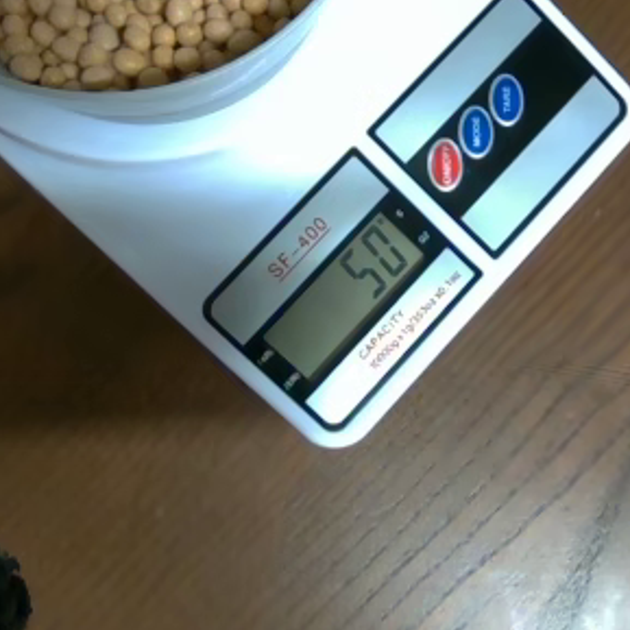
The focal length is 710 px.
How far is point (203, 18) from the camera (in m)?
0.181
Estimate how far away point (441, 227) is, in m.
0.217
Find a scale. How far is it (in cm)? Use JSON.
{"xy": [321, 214], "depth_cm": 21.2}
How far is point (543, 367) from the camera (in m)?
0.233
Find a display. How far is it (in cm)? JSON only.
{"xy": [376, 264], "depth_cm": 21.4}
